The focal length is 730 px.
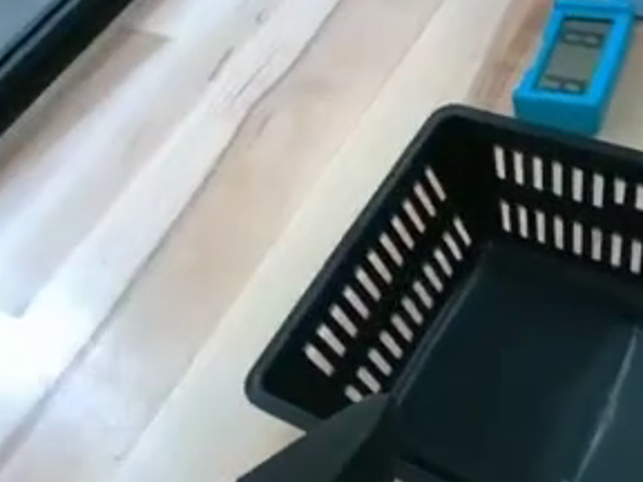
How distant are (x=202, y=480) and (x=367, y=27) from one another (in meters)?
0.221

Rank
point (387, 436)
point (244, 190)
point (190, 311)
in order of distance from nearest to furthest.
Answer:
point (387, 436)
point (190, 311)
point (244, 190)

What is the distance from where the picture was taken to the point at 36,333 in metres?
0.313

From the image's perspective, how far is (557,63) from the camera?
283 mm

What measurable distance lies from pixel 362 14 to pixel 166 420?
0.213 meters

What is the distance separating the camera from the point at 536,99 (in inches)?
10.67

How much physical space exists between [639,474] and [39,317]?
0.790 ft

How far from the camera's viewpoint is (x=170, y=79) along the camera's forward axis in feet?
1.262

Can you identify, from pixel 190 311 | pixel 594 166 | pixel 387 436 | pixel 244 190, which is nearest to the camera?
pixel 387 436

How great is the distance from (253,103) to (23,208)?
0.114m

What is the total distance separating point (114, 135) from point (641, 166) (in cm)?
26.0

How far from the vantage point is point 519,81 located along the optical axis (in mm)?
301

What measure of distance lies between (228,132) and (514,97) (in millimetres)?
134

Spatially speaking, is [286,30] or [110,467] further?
[286,30]

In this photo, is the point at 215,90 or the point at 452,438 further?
the point at 215,90

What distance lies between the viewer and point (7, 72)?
1.359 ft

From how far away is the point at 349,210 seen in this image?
29.2cm

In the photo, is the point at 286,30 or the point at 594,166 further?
the point at 286,30

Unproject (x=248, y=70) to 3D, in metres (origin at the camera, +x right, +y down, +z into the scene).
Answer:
(-0.032, -0.081, 0.367)

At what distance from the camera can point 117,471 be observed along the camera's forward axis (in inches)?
10.23

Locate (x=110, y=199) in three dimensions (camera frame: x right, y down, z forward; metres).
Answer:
(-0.090, -0.017, 0.346)

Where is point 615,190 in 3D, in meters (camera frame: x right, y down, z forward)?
(0.087, -0.015, 0.204)

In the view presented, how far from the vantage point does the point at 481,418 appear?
0.219 meters
